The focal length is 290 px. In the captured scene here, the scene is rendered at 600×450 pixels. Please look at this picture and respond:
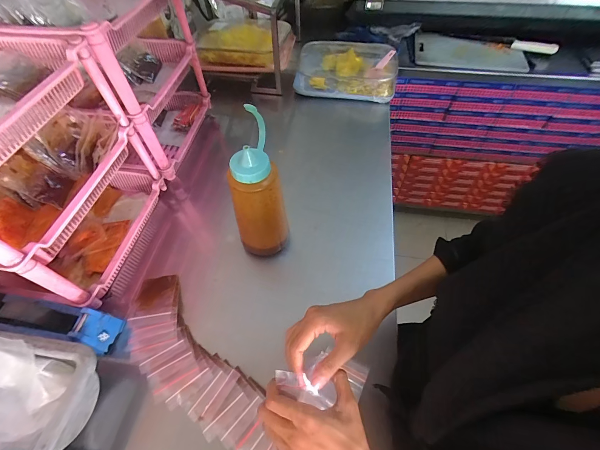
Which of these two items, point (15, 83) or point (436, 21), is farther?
point (436, 21)

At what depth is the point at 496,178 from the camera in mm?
1385

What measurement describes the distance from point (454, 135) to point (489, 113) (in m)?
0.142

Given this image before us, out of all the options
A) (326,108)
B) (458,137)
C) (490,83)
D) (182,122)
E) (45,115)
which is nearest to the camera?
(45,115)

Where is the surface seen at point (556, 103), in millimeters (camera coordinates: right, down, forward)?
(941, -447, 1063)

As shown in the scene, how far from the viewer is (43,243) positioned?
0.394m

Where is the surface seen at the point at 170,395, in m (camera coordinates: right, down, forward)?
(-0.190, 0.251, 0.427)

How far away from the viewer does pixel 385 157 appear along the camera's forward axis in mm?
719

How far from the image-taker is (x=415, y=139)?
1.272 m

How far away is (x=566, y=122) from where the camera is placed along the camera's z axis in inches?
43.82

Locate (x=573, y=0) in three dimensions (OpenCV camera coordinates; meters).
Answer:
(0.871, -0.718, 0.923)

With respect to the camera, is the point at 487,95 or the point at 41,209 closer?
the point at 41,209

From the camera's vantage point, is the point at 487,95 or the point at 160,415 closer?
the point at 160,415

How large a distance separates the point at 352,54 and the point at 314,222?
642 millimetres

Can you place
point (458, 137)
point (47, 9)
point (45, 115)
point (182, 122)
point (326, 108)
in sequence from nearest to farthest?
1. point (45, 115)
2. point (47, 9)
3. point (182, 122)
4. point (326, 108)
5. point (458, 137)

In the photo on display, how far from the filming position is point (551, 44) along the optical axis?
100.5 centimetres

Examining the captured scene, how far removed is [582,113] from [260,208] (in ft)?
4.365

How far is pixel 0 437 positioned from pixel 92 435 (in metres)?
0.110

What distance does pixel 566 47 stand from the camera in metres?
1.000

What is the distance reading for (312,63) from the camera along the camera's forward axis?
0.962 meters

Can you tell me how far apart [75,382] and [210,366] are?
0.552 ft

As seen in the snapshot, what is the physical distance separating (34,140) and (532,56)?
141.5 centimetres

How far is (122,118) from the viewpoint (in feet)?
1.670
